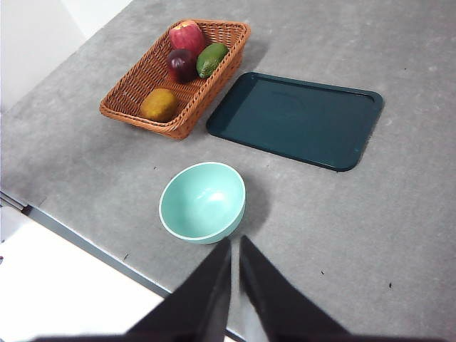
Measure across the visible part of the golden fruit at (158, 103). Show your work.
Real size ~ 6.2 cm
Edges: (143, 100), (177, 109)
Apparent size = sqrt((177 - 143)**2 + (109 - 100)**2) = 35 px
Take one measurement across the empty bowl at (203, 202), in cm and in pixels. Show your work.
Real size ~ 11.9 cm
Edges: (161, 193), (245, 210)
Apparent size = sqrt((245 - 161)**2 + (210 - 193)**2) = 86 px
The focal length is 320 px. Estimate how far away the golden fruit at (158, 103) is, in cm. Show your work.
Depth = focal length * real size / apparent size = 320 * 6.2 / 35 = 56.7 cm
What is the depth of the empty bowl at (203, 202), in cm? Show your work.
Depth = focal length * real size / apparent size = 320 * 11.9 / 86 = 44.3 cm
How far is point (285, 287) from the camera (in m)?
0.08
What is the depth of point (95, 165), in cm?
59.3
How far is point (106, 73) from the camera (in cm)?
77.0
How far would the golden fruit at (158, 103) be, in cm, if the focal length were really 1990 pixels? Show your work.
Depth = focal length * real size / apparent size = 1990 * 6.2 / 35 = 352.5 cm
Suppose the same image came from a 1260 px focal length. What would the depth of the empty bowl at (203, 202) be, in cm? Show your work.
Depth = focal length * real size / apparent size = 1260 * 11.9 / 86 = 174.3 cm
